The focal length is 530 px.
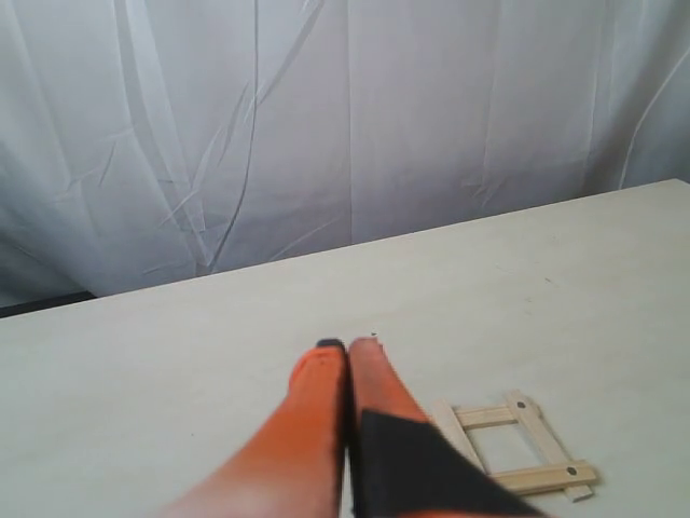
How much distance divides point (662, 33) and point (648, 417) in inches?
27.38

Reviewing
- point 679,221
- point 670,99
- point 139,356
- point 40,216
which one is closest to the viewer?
point 139,356

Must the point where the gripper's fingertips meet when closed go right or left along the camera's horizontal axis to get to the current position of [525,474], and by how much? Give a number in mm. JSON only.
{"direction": "right", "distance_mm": 149}

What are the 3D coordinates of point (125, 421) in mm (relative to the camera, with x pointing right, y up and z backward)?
(-208, -178, -511)

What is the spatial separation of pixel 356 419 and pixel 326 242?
834 mm

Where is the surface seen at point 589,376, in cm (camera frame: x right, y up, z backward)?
(25.5, -14.6, -55.6)

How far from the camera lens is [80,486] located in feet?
1.49

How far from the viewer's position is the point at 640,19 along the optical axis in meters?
0.88

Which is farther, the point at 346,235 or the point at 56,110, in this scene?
the point at 346,235

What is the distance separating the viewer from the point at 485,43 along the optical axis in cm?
82.1

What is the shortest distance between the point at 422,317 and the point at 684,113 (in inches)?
29.79

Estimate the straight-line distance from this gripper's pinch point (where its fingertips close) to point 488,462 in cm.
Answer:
40.6

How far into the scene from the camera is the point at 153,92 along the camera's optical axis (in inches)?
28.01

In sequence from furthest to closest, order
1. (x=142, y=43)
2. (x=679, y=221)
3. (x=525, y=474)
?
(x=679, y=221) > (x=142, y=43) > (x=525, y=474)

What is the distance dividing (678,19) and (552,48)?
0.791 ft

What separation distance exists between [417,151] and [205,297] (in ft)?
1.40

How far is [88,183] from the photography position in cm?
75.4

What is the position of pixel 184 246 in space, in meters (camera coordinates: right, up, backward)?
(-0.252, -0.018, -0.845)

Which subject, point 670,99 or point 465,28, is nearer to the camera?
point 465,28

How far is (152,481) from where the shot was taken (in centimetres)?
45.5

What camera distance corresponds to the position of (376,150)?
2.832ft

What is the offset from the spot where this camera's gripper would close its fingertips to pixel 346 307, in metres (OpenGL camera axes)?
(0.003, -0.058, -0.543)

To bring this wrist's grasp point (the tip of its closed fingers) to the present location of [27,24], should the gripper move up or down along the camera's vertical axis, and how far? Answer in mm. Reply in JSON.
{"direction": "up", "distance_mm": 280}

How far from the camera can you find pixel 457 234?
2.690ft

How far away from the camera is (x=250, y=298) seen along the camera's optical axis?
0.68 m

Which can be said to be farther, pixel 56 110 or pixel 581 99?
pixel 581 99
